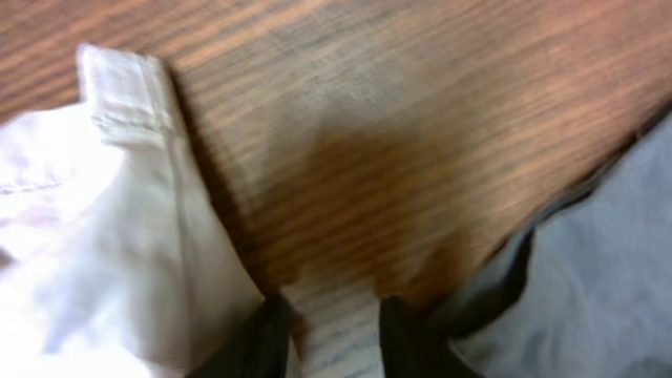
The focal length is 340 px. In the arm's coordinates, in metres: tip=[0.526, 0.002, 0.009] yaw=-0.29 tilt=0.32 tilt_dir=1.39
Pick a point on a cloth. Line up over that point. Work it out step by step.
Cloth: pixel (561, 314)
Going straight down, the gripper lands at: (333, 295)
Error right in the image ~ 0.066 m
Error up in the image ~ -0.001 m
Image right, in the arm's axes = (cos(yaw), sin(yaw)) = (cos(-0.29), sin(-0.29)) = (0.958, -0.286)
Image up, in the arm's axes = (-sin(yaw), cos(yaw)) = (0.286, 0.958)
Move = error right * image right + error up * image up = 0.066 * (0.958, -0.286) + (-0.001) * (0.286, 0.958) = (0.063, -0.020) m
New position = tip + move = (0.526, 0.002) + (0.063, -0.020) = (0.589, -0.018) m
Length of the move = sqrt(0.063**2 + (-0.020)**2) = 0.066 m
Lined up before moving (within 0.02 m)? 0.066 >= 0.02, so no
